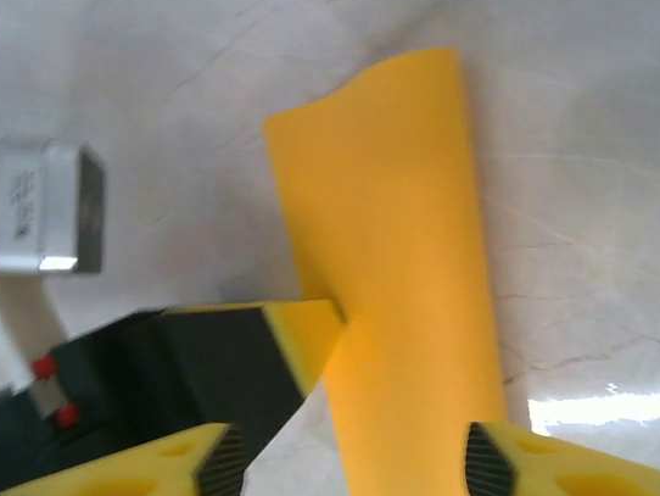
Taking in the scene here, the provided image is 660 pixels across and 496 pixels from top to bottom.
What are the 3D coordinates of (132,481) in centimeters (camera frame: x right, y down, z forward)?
(-2.9, 3.4, 6.9)

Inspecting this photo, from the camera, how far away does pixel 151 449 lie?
0.077 m

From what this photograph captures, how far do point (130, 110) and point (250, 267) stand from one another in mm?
94

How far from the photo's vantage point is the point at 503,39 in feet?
0.469

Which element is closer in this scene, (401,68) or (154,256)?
(401,68)

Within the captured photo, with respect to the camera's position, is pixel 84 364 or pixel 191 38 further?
pixel 191 38

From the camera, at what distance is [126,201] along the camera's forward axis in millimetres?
245

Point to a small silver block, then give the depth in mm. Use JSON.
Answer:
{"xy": [44, 206], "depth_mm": 150}

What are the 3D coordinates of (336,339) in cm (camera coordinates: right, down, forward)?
(0.3, 3.6, 18.9)

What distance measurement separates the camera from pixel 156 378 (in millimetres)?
151

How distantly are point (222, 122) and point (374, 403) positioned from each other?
134 millimetres

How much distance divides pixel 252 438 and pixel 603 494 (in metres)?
0.113

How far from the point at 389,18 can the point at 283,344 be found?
11.4 cm

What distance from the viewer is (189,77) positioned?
206mm

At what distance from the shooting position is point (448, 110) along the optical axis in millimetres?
155

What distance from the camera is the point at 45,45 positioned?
247 millimetres

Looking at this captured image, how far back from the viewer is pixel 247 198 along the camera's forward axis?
0.206 m

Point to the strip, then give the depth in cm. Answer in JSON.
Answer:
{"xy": [400, 277], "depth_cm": 17.9}

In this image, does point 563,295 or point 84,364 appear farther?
point 563,295
